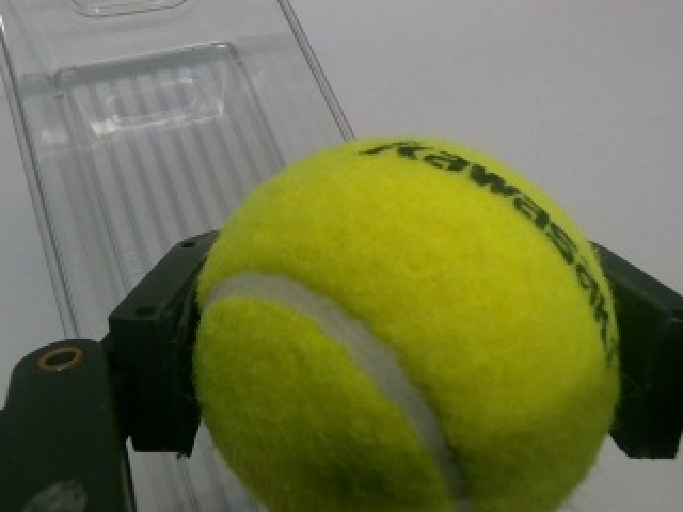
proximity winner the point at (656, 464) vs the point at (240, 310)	The point at (240, 310).
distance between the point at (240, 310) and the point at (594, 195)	10.9 inches.
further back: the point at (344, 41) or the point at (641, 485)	The point at (344, 41).
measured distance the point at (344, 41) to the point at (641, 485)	11.0 inches.
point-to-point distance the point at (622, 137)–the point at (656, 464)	7.5 inches.
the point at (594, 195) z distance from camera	10.7 inches.
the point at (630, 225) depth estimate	10.6 inches.
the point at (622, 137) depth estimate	11.5 inches.
